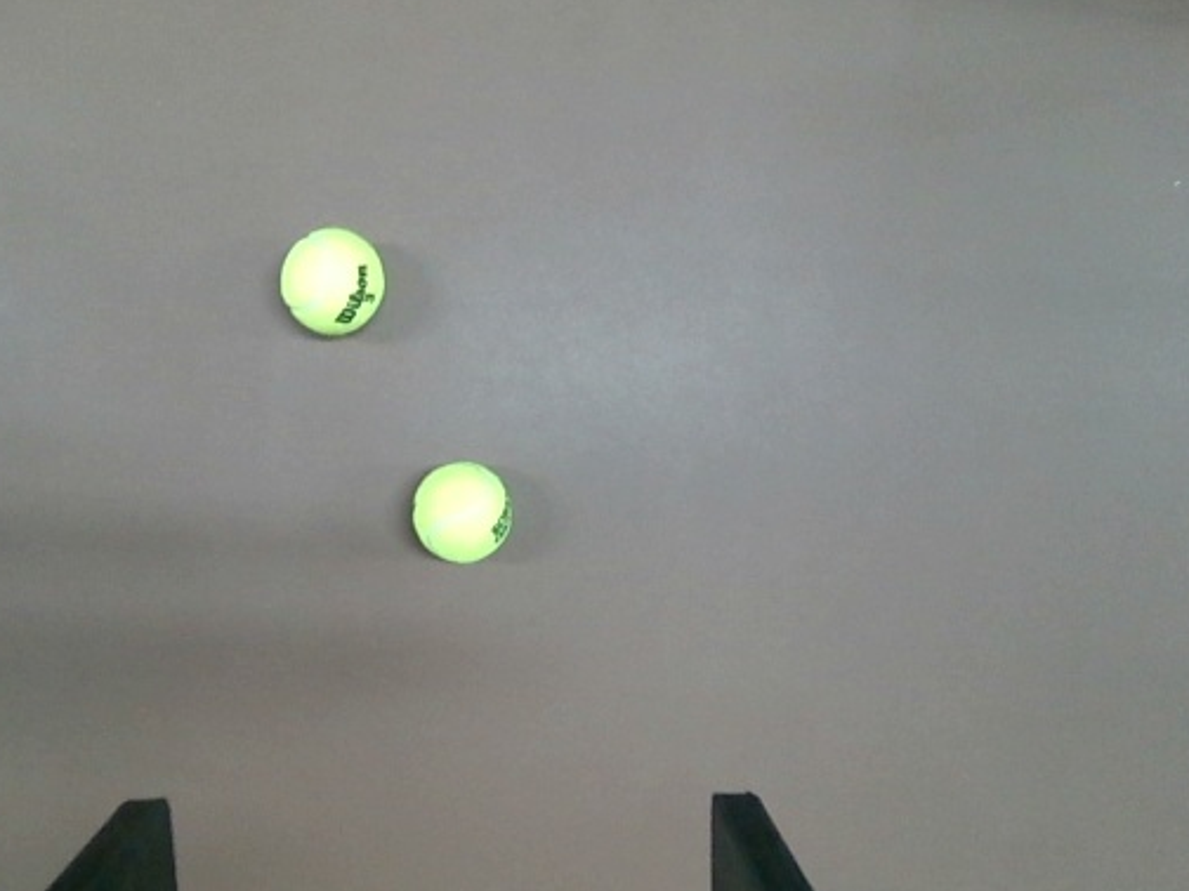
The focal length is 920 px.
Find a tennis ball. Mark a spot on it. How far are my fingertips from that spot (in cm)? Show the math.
Where the fingertips would meet: pixel (443, 811), depth ~ 16.4 cm
Tennis ball: pixel (333, 269), depth ~ 58.1 cm
Ahead = object depth - fingertip depth = 58.1 - 16.4 = 41.7 cm
Right of the fingertips ~ -9.7 cm
Down from the fingertips ~ -19.4 cm
Total distance = sqrt(ahead**2 + right**2 + down**2) = sqrt(41.7**2 + (-9.7)**2 + (-19.4)**2) = 47.0 cm
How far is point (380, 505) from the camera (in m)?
0.655
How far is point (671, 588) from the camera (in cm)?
67.0
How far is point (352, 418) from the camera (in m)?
0.649
